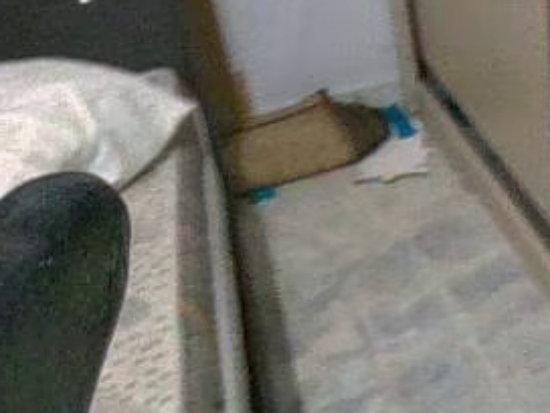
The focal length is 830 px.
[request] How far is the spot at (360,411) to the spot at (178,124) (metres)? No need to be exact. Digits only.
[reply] 0.48
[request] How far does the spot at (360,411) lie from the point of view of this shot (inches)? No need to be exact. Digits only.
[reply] 47
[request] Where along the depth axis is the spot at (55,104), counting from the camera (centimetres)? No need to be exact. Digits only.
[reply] 100
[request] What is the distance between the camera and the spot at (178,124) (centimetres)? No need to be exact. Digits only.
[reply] 110
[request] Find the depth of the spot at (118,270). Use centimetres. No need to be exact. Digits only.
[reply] 11
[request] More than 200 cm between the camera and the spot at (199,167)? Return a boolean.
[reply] False
